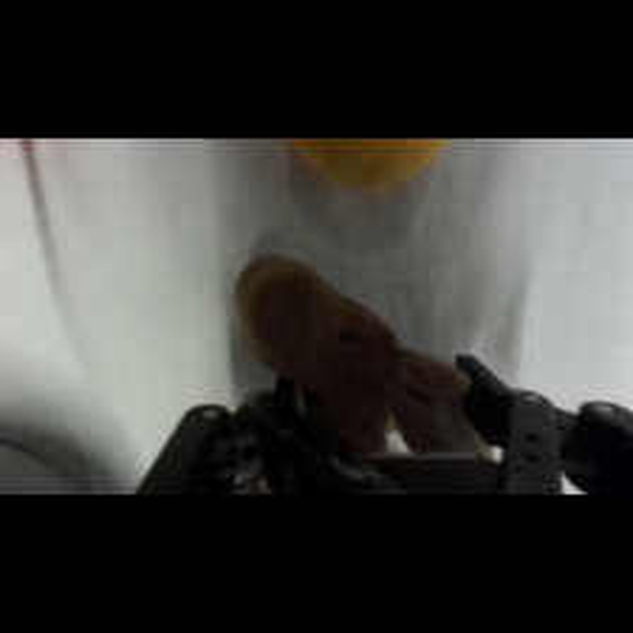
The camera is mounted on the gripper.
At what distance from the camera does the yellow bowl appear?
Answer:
0.121 m
